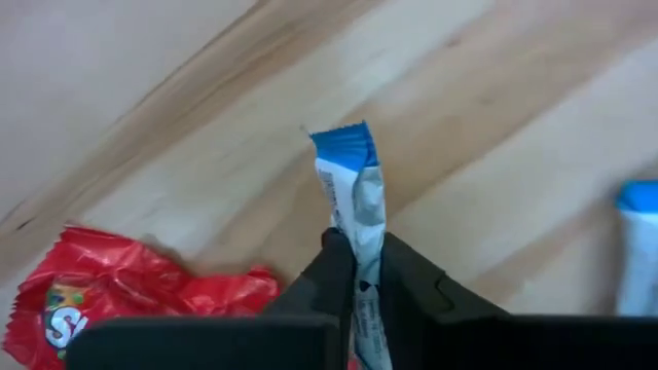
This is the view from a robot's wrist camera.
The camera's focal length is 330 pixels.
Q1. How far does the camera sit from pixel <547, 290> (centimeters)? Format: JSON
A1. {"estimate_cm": 14.5}

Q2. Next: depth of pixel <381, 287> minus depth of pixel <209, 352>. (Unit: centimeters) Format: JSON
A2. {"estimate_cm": 5.7}

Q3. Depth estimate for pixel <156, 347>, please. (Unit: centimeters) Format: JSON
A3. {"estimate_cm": 3.6}

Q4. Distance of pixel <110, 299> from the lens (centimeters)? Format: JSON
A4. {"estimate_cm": 11.5}

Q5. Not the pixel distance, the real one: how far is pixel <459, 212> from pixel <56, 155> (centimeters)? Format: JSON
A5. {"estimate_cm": 14.5}

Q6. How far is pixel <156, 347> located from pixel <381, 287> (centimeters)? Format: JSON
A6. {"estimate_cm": 6.7}

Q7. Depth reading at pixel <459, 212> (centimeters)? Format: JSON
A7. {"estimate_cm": 12.9}

